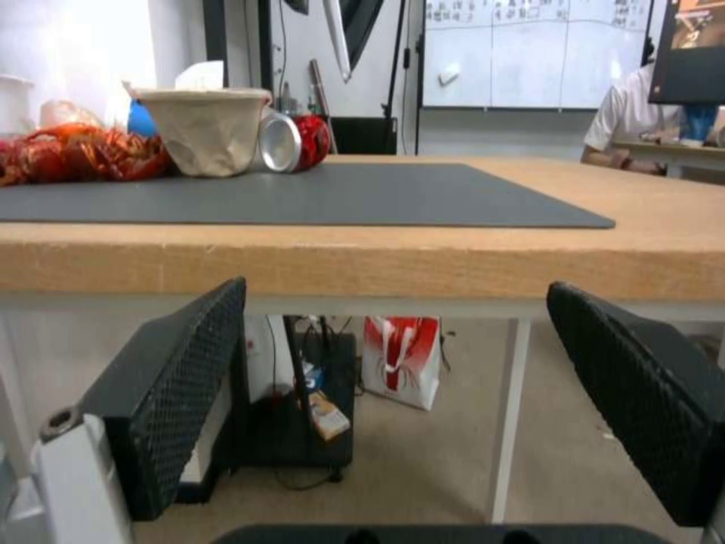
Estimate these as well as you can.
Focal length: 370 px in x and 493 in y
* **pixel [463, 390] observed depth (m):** 1.51
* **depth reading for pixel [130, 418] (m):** 0.07
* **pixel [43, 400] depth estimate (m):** 0.96
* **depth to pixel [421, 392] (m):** 1.38
